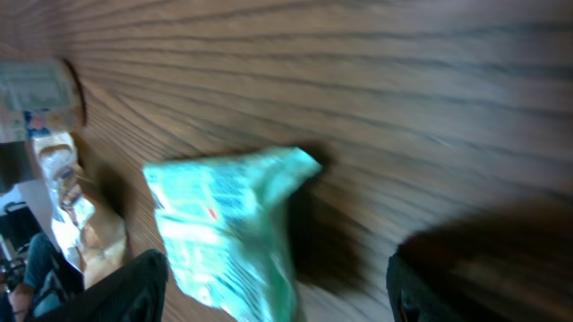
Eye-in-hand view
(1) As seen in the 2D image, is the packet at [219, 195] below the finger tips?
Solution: no
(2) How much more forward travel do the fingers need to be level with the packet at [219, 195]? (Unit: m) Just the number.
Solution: 0.029
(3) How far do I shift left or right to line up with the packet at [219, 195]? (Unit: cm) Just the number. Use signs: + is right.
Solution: -2.6
